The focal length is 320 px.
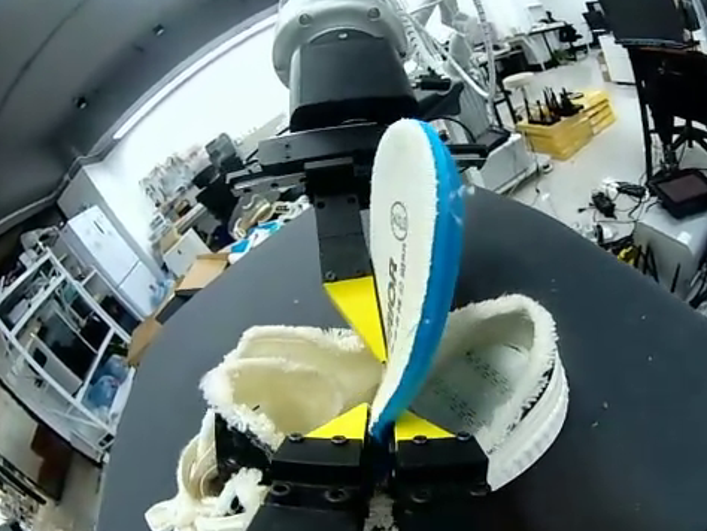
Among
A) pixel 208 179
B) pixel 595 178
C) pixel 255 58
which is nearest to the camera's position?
pixel 595 178

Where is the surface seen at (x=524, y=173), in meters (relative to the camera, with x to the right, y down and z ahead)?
(0.974, -0.555, 1.586)

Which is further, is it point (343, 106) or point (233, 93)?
point (233, 93)

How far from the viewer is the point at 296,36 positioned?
166 mm

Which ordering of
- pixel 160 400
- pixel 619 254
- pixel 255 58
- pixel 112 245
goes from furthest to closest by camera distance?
pixel 255 58 → pixel 112 245 → pixel 619 254 → pixel 160 400

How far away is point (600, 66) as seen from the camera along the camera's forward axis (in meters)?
2.476

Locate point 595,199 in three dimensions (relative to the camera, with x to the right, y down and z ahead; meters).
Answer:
(1.164, -0.356, 1.181)

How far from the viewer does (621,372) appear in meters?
0.112

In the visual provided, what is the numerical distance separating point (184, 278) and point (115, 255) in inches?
121.51

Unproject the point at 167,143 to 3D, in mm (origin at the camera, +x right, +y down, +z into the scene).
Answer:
(-2837, -1882, 3936)

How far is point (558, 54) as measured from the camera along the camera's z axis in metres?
3.928

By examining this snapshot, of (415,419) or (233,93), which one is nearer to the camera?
(415,419)

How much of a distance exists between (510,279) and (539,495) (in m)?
0.150

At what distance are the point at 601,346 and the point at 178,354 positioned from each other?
53.8 cm

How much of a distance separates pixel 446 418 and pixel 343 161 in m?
0.136

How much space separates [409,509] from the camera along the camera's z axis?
0.057 m

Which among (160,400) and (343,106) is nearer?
(343,106)

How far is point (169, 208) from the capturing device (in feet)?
14.161

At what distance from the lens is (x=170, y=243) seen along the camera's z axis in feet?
12.354

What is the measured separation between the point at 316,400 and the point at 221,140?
4642mm

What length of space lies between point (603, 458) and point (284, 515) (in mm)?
137

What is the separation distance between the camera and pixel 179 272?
353.3 centimetres

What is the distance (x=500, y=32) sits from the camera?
13.025 feet
